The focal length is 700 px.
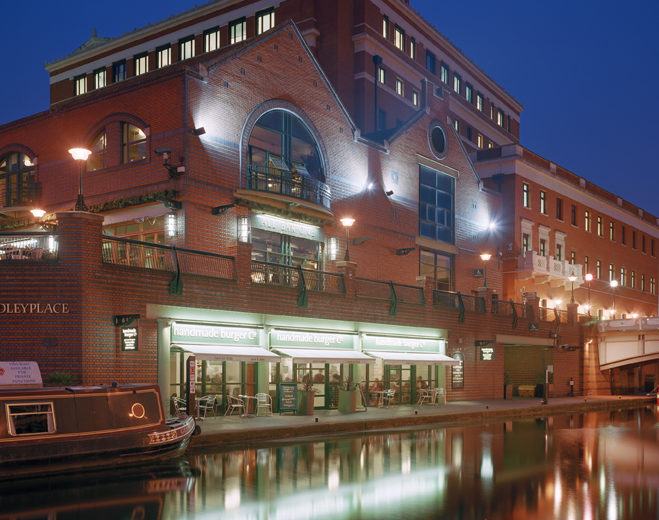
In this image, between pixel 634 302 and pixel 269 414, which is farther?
pixel 634 302

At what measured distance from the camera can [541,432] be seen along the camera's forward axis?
79.0 ft

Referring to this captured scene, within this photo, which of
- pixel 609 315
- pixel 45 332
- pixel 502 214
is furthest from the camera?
pixel 609 315

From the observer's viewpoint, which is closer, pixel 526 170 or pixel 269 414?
pixel 269 414

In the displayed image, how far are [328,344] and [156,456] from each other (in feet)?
44.0

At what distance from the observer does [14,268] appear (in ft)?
62.7

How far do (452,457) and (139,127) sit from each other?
17501mm

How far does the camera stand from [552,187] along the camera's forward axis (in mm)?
52950

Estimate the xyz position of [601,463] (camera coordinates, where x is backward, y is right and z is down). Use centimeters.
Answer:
(-1642, 642, 481)

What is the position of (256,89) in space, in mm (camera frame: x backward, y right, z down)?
(-29115, -3008, -6983)

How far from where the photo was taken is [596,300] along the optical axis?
57.5 metres

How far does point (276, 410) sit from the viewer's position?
25.8 m

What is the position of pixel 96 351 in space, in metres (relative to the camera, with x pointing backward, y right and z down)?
(-19.78, -6.66, 2.62)

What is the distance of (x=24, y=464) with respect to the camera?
44.2 feet

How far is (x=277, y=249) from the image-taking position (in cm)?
2989

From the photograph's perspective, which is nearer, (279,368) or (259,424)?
(259,424)

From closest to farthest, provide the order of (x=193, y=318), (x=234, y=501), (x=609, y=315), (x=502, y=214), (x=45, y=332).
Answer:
(x=234, y=501) < (x=45, y=332) < (x=193, y=318) < (x=502, y=214) < (x=609, y=315)

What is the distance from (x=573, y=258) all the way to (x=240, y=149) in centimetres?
3530

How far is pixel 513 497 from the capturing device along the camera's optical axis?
1202 centimetres

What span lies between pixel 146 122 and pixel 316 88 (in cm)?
904

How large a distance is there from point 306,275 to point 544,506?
17466 mm

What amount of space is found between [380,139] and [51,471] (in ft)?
91.2

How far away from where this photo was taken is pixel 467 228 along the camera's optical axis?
139 ft
